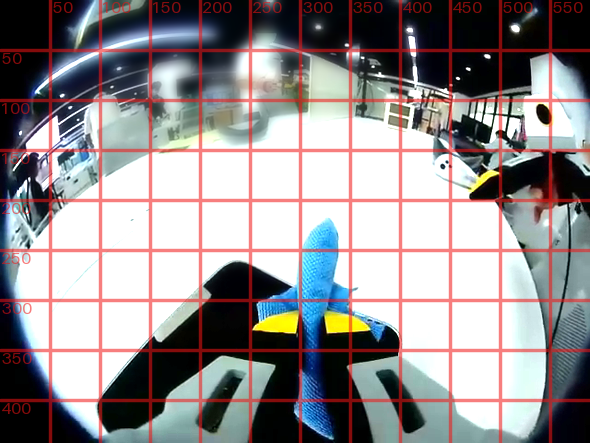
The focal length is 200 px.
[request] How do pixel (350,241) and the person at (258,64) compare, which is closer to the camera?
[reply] Pixel (350,241).
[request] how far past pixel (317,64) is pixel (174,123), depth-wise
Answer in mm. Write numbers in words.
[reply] One thousand five hundred four millimetres.
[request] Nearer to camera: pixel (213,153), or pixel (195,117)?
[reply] Pixel (213,153).
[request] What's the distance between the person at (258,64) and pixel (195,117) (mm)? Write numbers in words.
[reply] One thousand seven hundred seventy-six millimetres.
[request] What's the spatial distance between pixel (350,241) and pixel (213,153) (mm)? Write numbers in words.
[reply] Four hundred forty-nine millimetres.
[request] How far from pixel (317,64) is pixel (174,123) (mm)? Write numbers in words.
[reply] Two thousand six hundred ninety-six millimetres.
